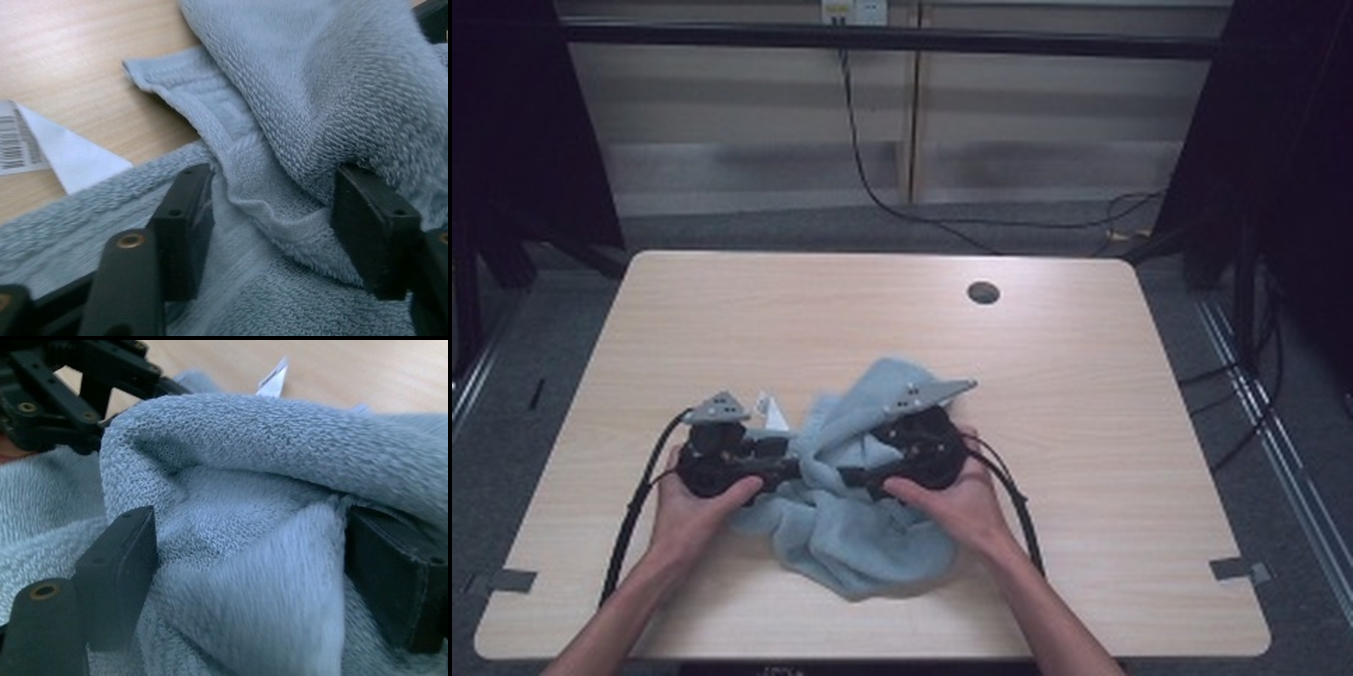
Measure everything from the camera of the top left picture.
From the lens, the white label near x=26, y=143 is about 14 cm away.
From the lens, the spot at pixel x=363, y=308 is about 9 cm away.
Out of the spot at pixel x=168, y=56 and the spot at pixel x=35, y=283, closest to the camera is the spot at pixel x=35, y=283.
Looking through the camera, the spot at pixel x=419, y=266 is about 6 cm away.
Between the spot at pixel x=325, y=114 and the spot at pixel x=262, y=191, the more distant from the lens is the spot at pixel x=262, y=191.
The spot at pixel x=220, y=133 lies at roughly 13 cm from the camera.
